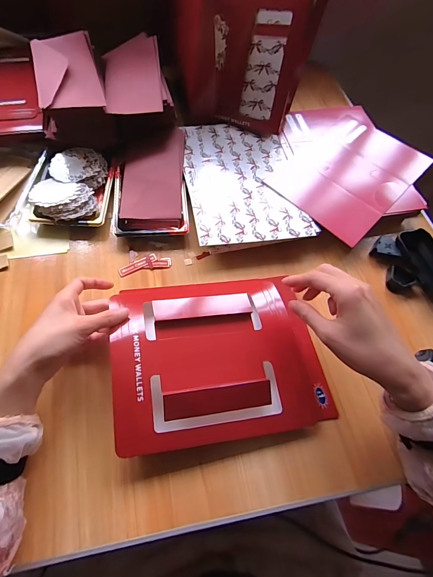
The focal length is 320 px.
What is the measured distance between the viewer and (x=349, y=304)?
325 millimetres

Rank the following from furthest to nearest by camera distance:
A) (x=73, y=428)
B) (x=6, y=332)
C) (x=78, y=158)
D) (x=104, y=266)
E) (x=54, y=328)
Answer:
1. (x=78, y=158)
2. (x=104, y=266)
3. (x=6, y=332)
4. (x=73, y=428)
5. (x=54, y=328)

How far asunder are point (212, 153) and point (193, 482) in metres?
0.480

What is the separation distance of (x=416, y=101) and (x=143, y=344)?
4.764ft

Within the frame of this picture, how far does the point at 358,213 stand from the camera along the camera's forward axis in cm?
51.8

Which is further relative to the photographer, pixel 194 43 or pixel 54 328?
pixel 194 43

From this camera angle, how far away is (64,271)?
0.445m

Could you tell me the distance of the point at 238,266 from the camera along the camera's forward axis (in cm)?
47.9

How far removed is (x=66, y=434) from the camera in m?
0.356

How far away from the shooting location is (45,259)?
449 millimetres

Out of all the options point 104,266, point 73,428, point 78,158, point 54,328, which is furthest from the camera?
point 78,158

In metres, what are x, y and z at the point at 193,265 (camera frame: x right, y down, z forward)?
(-0.036, -0.036, 0.476)

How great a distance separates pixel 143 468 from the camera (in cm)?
34.9

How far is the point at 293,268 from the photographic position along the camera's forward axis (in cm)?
49.4

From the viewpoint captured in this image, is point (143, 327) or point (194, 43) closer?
point (143, 327)

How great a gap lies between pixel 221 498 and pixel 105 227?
385mm

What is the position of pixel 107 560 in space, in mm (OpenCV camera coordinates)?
(-158, 388, 466)

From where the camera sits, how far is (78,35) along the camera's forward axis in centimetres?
51.1

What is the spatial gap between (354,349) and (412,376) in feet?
0.167

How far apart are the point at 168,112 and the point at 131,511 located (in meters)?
0.569

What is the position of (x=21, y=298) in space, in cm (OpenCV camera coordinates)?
(-26.9, 1.3, 42.0)

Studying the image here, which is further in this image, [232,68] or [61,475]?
[232,68]
